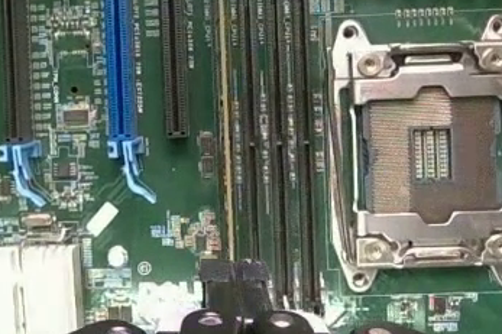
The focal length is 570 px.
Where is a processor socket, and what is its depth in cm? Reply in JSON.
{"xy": [431, 119], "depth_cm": 21.4}
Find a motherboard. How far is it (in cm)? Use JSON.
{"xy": [237, 10], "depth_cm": 21.8}
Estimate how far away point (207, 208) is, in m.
0.221
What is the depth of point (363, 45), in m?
0.216
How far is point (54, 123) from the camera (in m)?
0.224
